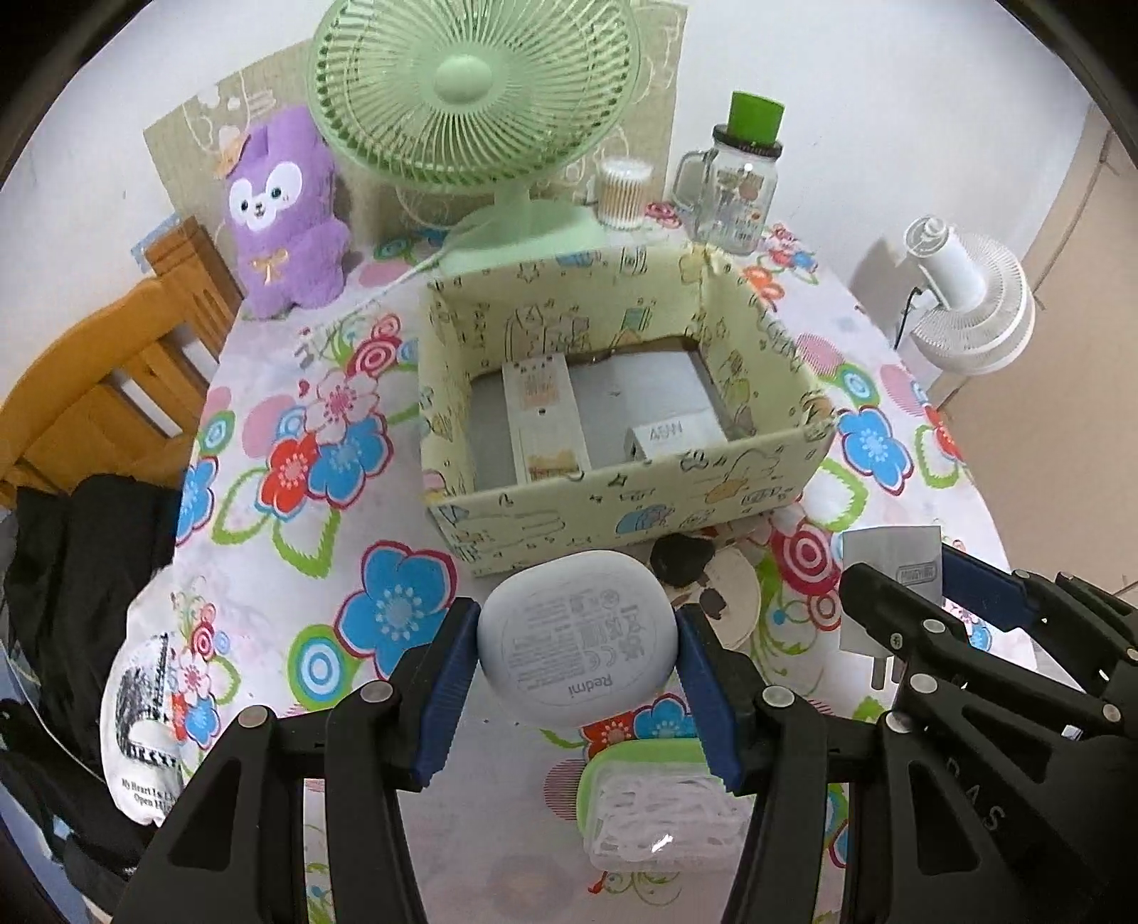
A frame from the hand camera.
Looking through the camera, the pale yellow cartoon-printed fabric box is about 26.4 centimeters away.
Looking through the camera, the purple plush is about 29.5 centimeters away.
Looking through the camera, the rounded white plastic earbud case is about 10.3 centimeters away.
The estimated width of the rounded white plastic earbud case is 5.0 centimeters.
